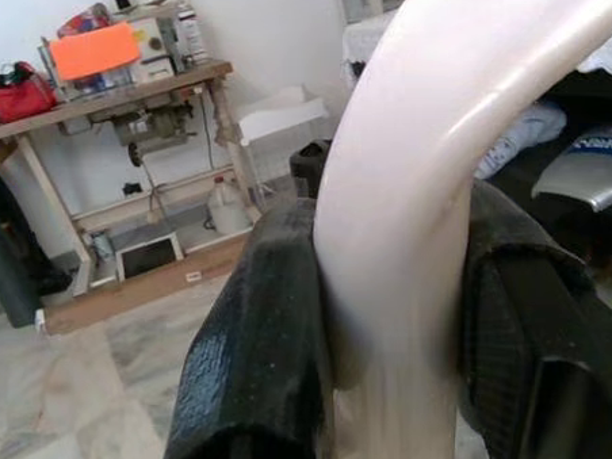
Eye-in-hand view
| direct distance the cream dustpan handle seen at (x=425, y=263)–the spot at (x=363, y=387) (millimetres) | 23 |
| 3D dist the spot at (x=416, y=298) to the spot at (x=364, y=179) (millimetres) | 17 |
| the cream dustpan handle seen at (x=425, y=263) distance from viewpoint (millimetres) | 65 |
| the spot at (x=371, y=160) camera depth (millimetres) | 63 |
